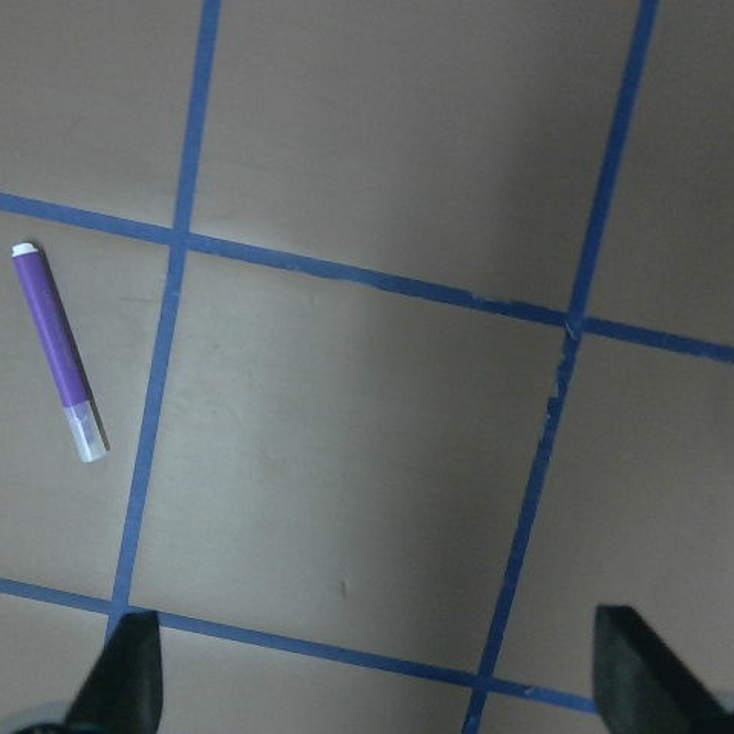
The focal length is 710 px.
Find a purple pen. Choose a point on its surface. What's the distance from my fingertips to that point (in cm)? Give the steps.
Where the fingertips would meet: pixel (372, 624), depth ≈ 16.0 cm
Purple pen: pixel (58, 354), depth ≈ 42.3 cm
Ahead = object depth − fingertip depth = 42.3 − 16.0 = 26.3 cm
Right of the fingertips ≈ -16.7 cm
Down from the fingertips ≈ -6.7 cm
Distance = √(ahead² + right² + down²) = √(26.3² + (-16.7)² + (-6.7)²) = 31.9 cm
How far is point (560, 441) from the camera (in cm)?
43.9
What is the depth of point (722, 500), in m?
0.445
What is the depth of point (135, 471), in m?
0.445
